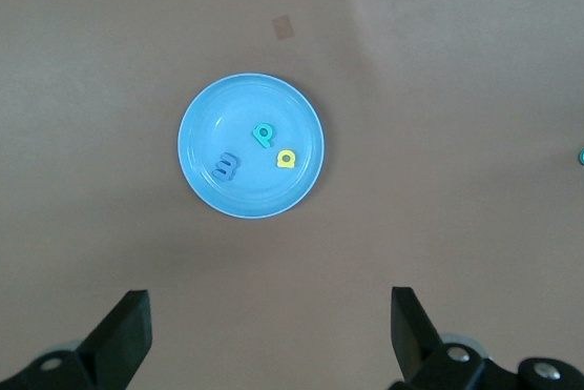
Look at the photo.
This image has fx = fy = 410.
Q1. lateral/vertical alignment correction for the blue plate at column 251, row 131
I need it in cm.
A1. 5.6 to the left, then 4.1 up

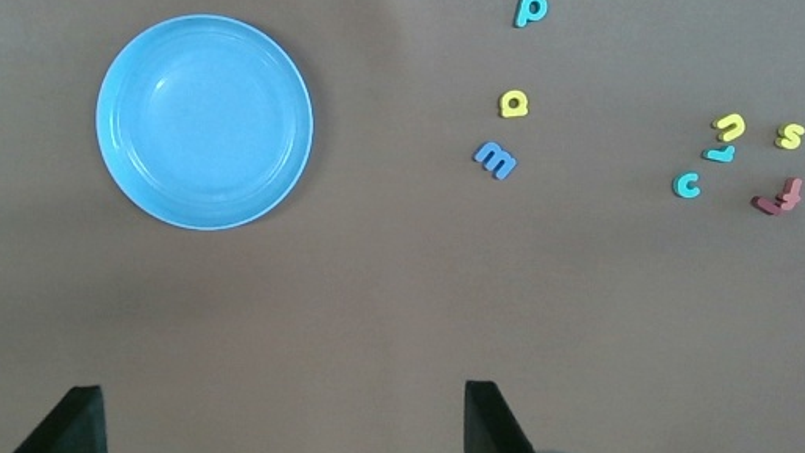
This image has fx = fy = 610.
Q2. lateral/vertical alignment correction for the blue plate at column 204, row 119
I need it in cm.
A2. 10.5 to the left, then 6.9 up

